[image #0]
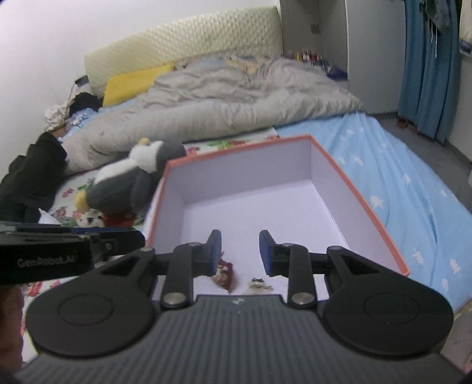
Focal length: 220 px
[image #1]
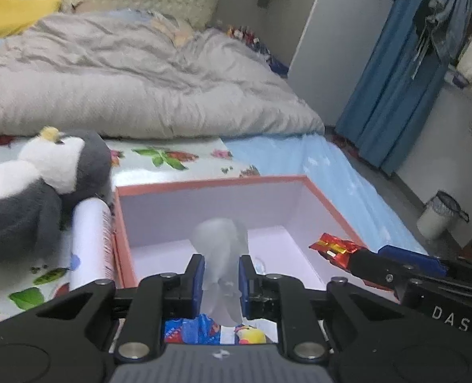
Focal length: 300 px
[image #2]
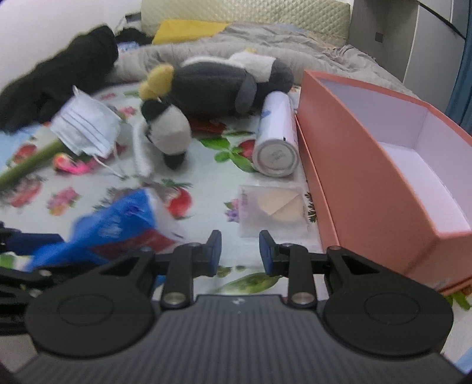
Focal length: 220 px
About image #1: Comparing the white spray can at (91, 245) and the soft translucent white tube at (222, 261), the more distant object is the white spray can.
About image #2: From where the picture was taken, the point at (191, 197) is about 25.3 cm away.
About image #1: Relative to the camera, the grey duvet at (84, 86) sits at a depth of 54.1 cm.
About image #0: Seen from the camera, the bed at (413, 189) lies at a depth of 39.5 cm.
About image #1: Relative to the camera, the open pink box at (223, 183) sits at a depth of 42.1 cm.
